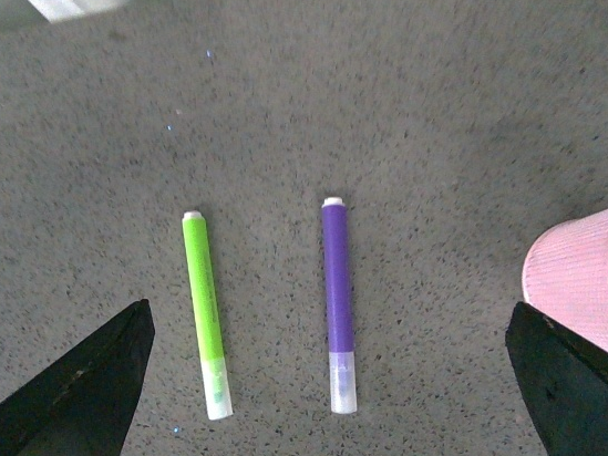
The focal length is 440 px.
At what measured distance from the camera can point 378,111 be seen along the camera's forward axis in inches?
12.07

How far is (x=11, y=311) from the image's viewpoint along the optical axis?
293 mm

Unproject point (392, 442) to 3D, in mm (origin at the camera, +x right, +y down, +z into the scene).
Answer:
(52, 127, 263)

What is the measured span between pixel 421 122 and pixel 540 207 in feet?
0.308

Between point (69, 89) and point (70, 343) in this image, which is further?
point (69, 89)

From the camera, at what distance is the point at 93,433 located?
74mm

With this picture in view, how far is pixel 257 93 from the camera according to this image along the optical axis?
1.035 ft

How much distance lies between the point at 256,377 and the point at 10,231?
0.671 ft

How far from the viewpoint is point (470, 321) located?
0.274 metres

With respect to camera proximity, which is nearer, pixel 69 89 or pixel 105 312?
pixel 105 312

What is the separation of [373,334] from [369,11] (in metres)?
0.230

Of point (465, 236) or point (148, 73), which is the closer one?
point (465, 236)

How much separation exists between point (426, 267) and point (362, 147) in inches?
3.54

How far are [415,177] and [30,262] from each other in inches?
10.70

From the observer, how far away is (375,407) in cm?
26.7

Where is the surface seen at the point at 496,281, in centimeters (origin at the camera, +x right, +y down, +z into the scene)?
(11.9, 3.3, 27.8)

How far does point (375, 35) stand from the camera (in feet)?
1.047

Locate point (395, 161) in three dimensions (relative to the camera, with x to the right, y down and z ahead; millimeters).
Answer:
(61, -45, 299)

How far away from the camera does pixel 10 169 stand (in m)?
0.316

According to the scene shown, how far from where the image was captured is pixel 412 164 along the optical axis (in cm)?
29.7

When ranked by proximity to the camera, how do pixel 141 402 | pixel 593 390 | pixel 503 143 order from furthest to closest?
pixel 503 143
pixel 141 402
pixel 593 390

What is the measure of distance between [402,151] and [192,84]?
159 mm

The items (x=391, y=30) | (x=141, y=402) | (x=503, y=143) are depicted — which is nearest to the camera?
(x=141, y=402)
